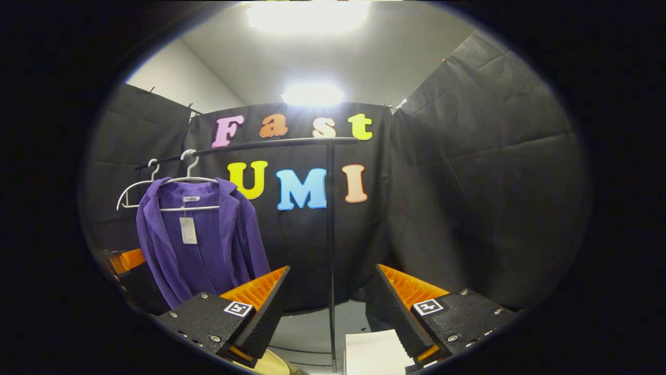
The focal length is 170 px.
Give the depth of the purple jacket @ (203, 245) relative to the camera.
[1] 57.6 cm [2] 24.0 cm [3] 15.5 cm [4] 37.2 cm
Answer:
4
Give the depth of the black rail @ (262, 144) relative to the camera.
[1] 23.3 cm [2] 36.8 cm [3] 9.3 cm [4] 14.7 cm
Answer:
2
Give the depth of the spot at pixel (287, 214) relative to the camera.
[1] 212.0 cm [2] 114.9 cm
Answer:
2
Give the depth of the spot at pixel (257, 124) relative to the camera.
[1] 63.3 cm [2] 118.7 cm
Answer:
2
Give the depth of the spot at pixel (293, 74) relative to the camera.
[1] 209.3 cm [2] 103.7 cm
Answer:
1
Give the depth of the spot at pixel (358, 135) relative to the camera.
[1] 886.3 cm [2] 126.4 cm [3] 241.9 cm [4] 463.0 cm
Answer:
2
